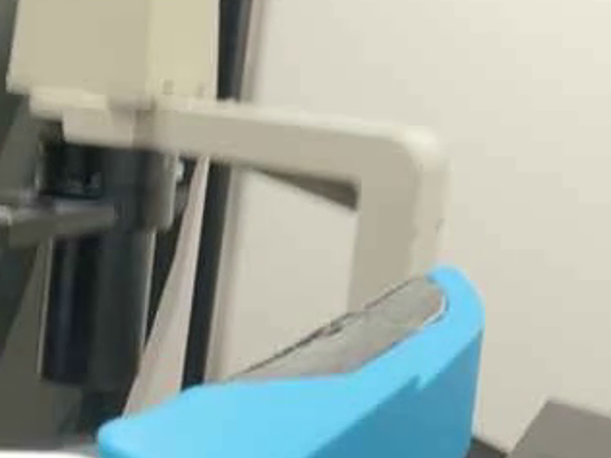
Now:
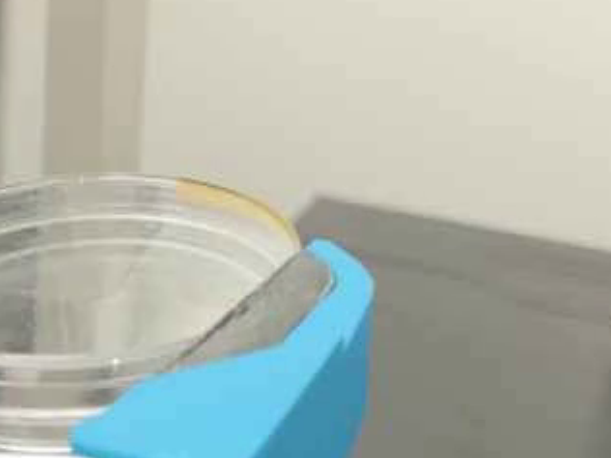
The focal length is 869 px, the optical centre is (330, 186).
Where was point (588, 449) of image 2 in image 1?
out of view
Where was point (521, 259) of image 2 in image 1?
out of view
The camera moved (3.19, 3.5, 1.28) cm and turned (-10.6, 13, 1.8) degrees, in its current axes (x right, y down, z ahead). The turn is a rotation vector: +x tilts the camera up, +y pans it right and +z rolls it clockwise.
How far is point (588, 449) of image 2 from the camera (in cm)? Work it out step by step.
Match in image 1: out of view, so can't triangulate
Estimated depth: about 42.2 cm
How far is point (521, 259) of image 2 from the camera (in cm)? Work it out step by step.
Match in image 1: out of view, so can't triangulate
Estimated depth: about 72.6 cm
